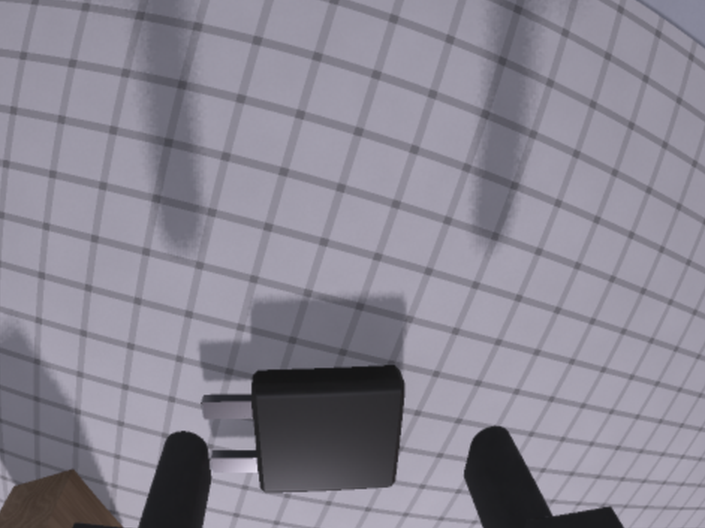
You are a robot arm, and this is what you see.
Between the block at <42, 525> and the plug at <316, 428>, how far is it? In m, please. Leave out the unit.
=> 0.096
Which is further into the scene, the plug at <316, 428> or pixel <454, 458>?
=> pixel <454, 458>
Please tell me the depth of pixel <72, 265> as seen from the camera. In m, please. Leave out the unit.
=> 0.131
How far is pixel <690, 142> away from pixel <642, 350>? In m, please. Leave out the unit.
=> 0.074
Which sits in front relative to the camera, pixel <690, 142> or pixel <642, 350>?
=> pixel <690, 142>
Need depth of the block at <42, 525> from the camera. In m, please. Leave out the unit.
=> 0.128
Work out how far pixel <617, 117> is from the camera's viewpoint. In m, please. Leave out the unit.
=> 0.136
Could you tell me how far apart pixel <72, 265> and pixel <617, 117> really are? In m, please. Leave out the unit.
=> 0.164
